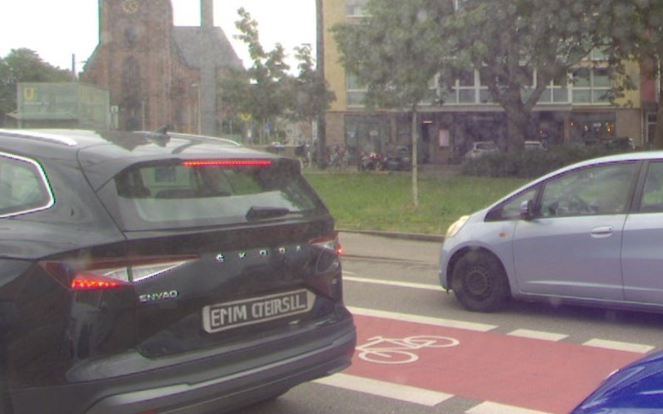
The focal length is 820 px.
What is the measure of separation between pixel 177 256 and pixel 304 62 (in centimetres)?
3472

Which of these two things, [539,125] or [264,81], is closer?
[264,81]

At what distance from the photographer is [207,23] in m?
23.7

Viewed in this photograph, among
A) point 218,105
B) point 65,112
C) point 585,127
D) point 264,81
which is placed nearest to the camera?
point 218,105

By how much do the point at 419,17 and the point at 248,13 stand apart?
11878 mm

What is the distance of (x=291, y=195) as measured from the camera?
4459 mm

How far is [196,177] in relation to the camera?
4207 mm

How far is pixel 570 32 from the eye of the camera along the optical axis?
25.6 m

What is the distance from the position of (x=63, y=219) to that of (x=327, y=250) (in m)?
1.32

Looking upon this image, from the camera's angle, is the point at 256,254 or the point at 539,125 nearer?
the point at 256,254

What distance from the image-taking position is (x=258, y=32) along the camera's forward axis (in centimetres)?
2923

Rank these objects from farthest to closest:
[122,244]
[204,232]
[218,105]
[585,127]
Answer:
[585,127] → [218,105] → [204,232] → [122,244]

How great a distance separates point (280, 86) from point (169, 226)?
82.7 feet

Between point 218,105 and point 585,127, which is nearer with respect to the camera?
point 218,105

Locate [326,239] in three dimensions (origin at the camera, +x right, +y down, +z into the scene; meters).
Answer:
(-0.01, 0.16, 4.45)

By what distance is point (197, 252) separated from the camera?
3723 mm

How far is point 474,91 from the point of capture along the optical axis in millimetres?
48672

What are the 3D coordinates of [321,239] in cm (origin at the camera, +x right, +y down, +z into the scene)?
(-4, 16, 443)

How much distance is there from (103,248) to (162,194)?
39 cm

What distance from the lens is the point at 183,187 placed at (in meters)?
4.07

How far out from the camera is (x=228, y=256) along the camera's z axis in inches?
153

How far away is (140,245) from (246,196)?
4.49 feet

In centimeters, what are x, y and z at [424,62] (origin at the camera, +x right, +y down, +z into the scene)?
(212, -317, 1858)
